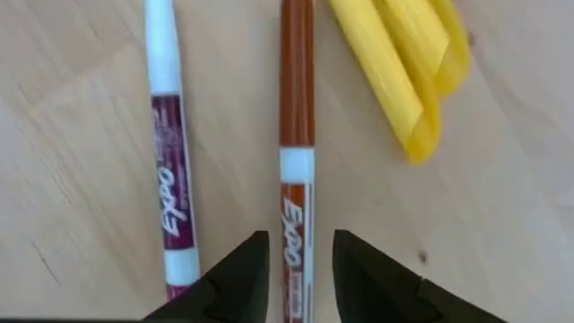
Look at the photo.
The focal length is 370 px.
To shift a zoomed-in viewing window from the brown cap located at (296, 7) over to the white cap located at (161, 34), would the window move right or left? Left.
Going left to right through the image, is the white cap located at (161, 34) the first of the brown cap located at (296, 7) and the white cap located at (161, 34) you would count? Yes.
